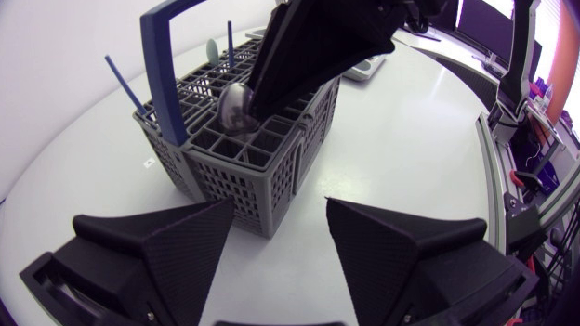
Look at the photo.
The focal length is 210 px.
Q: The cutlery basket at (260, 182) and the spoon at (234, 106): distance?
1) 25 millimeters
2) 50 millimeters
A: 2) 50 millimeters
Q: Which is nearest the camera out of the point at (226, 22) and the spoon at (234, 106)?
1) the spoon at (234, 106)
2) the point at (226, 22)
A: 1) the spoon at (234, 106)
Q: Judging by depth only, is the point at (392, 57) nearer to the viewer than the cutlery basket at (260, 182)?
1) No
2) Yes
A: 1) No
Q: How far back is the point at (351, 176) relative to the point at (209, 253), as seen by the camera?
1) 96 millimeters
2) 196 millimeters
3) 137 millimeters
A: 2) 196 millimeters
